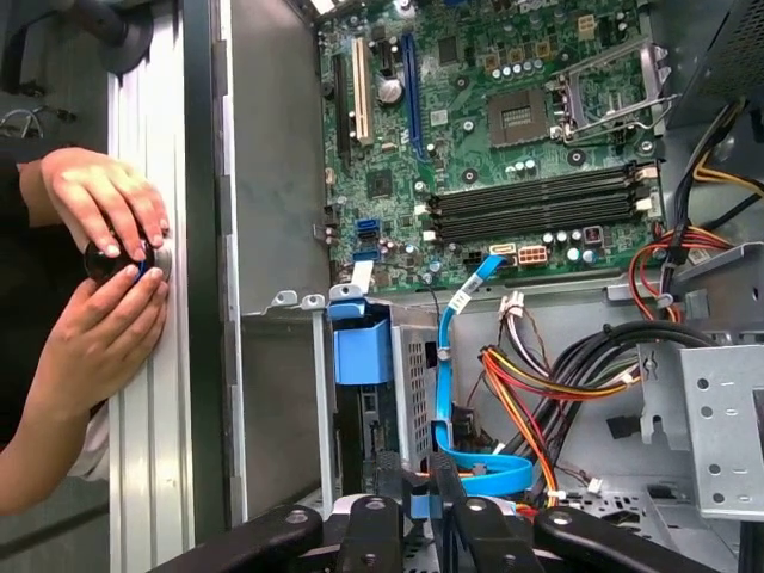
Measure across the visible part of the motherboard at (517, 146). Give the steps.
True size ≈ 24.8 cm
Endpoints: (325, 146), (655, 146)
Size in the image = 655 - 325 = 330 px
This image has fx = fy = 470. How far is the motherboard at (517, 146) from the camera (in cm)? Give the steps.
Depth = focal length · true size / size in the image = 470 · 24.8 / 330 = 35.3 cm
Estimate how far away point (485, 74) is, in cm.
35.8
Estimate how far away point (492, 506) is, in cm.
11.1
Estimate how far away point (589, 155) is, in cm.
32.9
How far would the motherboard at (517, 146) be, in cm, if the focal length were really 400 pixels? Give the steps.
Depth = focal length · true size / size in the image = 400 · 24.8 / 330 = 30.1 cm
